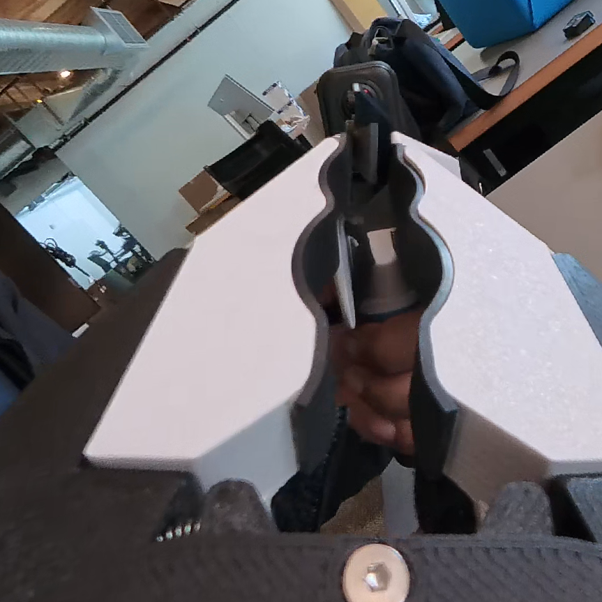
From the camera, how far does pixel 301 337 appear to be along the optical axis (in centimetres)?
8.2

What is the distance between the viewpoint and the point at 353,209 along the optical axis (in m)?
0.157

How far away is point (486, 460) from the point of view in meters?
0.071

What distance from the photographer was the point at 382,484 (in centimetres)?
38.0

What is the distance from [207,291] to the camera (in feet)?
0.296

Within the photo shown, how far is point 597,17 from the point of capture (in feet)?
3.093

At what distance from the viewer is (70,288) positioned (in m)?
2.304

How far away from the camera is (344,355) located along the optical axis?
26.5 centimetres

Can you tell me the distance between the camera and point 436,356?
7.8 centimetres
